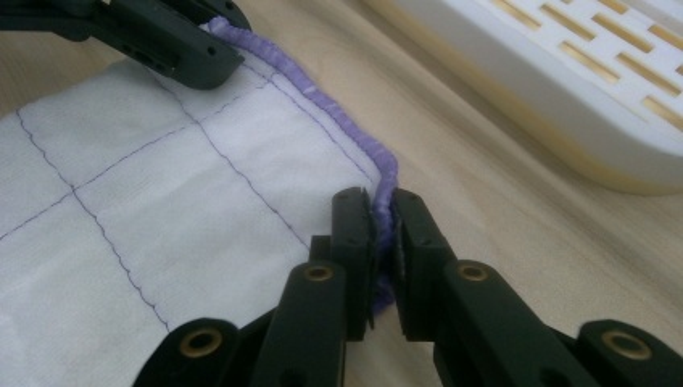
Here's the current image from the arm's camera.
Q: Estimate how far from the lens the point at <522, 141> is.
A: Around 4.8 in
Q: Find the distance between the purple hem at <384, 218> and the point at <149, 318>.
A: Around 2.5 in
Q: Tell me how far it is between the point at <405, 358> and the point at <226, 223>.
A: Around 2.5 in
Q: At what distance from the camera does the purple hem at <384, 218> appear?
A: Around 3.5 in
